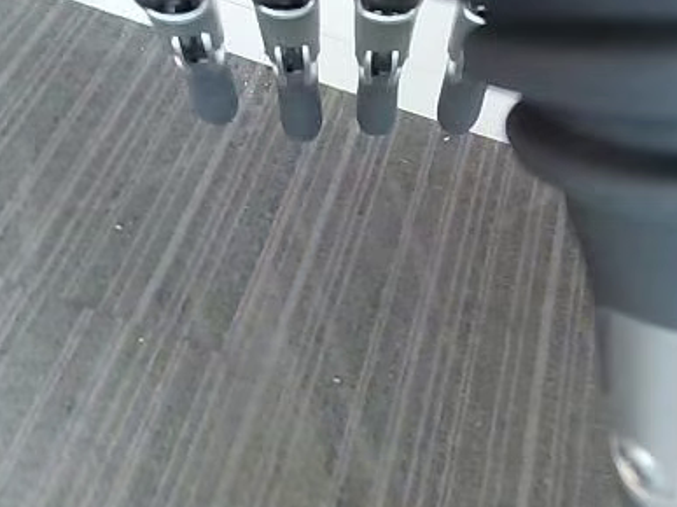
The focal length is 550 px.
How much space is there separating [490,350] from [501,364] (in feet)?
0.07

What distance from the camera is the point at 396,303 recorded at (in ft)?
2.17

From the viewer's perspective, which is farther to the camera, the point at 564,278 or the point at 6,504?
the point at 564,278

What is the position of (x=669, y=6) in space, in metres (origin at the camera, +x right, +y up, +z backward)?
(0.028, 0.021, -0.043)

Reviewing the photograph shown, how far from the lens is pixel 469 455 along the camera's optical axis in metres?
0.60

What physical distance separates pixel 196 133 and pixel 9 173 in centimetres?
22.7

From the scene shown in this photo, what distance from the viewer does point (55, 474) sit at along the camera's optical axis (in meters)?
0.58

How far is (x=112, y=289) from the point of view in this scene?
2.153 feet

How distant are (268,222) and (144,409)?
0.25 metres

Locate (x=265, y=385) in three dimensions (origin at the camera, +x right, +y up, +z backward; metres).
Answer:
(-0.081, -0.147, -0.621)

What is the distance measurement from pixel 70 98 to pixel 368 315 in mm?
491

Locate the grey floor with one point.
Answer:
(160, 397)

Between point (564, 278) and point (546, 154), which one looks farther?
point (564, 278)

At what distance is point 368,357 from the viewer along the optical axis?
2.087 feet

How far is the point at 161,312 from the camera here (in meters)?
0.65

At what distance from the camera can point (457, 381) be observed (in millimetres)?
627

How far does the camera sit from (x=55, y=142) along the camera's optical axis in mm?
723

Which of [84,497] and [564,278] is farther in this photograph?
[564,278]
